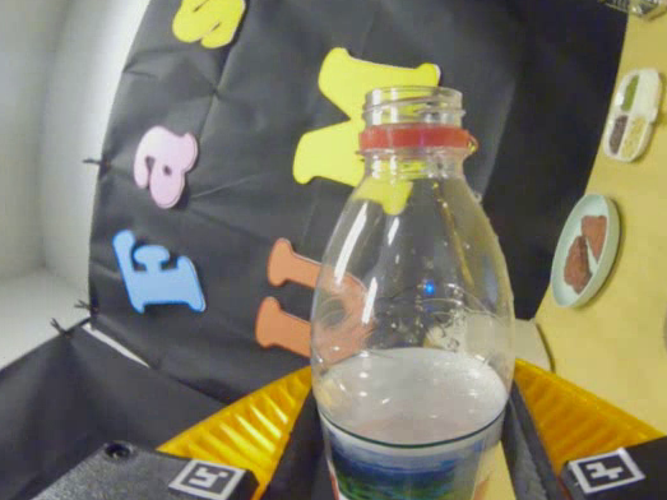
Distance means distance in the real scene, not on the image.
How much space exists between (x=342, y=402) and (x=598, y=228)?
0.62 m

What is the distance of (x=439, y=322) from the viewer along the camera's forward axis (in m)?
0.10

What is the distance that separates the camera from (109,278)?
135.5cm

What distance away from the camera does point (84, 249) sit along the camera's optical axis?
159.4cm

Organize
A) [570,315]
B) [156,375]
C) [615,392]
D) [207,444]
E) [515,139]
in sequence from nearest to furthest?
[207,444] → [615,392] → [570,315] → [515,139] → [156,375]

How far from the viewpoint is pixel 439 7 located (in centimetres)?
75.1

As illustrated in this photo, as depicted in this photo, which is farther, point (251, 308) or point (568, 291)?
point (251, 308)

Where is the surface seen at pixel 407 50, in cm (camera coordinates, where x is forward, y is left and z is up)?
(80.8, -15.0, 49.9)

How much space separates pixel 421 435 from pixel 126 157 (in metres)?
1.37

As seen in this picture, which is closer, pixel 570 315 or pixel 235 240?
pixel 570 315

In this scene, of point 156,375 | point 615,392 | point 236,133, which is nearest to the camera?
point 615,392

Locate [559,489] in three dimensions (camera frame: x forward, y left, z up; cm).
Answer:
(6.6, -4.4, -6.2)

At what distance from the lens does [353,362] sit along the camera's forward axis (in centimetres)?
10.4

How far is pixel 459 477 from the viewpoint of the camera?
4.10 inches

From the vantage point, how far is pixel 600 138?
0.69 metres

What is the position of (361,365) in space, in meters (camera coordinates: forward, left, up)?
(0.103, -0.006, -0.034)

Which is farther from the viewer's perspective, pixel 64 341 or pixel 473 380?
pixel 64 341

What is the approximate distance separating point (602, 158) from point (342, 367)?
771 millimetres

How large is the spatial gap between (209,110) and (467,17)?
71.5cm

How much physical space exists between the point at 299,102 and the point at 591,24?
707 mm

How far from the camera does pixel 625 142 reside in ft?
1.74

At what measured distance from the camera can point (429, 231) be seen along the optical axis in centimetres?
10.0

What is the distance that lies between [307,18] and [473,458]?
107.1 centimetres
